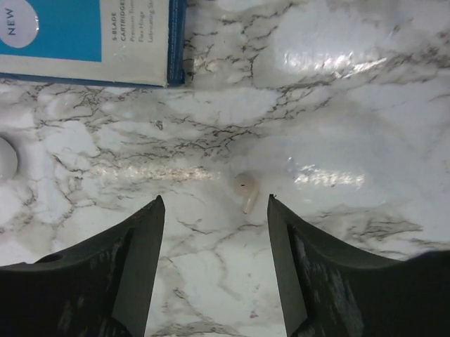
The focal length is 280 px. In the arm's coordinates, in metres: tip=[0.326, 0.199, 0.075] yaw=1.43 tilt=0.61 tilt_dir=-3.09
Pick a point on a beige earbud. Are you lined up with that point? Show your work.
Beige earbud: at (246, 185)
Spot straight below the gripper: (229, 174)
Gap right in the image ≈ 0.013 m
Gap up in the image ≈ -0.008 m
Image right, in the arm's axes = (cos(yaw), sin(yaw)) = (cos(1.43), sin(1.43)) = (0.140, 0.990)
Image up, in the arm's axes = (-sin(yaw), cos(yaw)) = (-0.990, 0.140)
Move = gap right × image right + gap up × image up = 0.013 × (0.140, 0.990) + (-0.008) × (-0.990, 0.140) = (0.010, 0.012) m
Goal = tip + move = (0.326, 0.199) + (0.010, 0.012) = (0.336, 0.211) m
Length of the move = √(0.010² + 0.012²) = 0.016 m
Lined up (within 0.02 m)? 0.016 < 0.02, so yes
